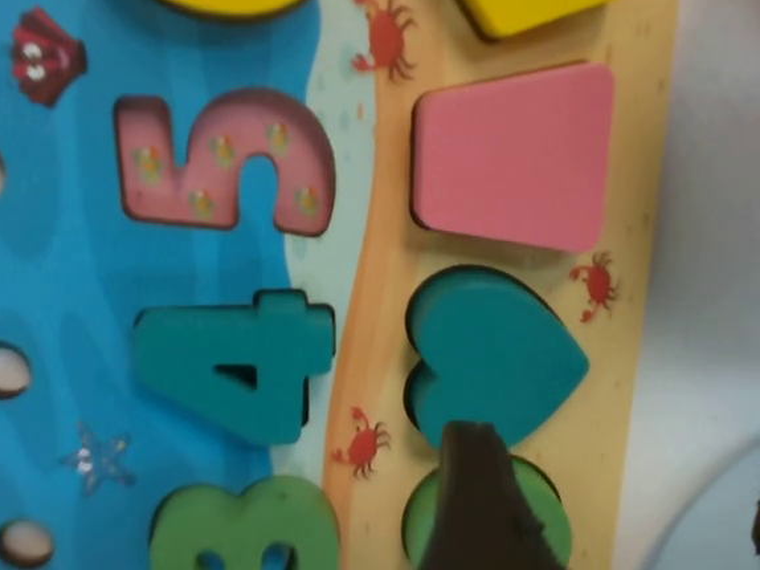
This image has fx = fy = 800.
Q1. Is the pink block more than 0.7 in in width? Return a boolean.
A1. True

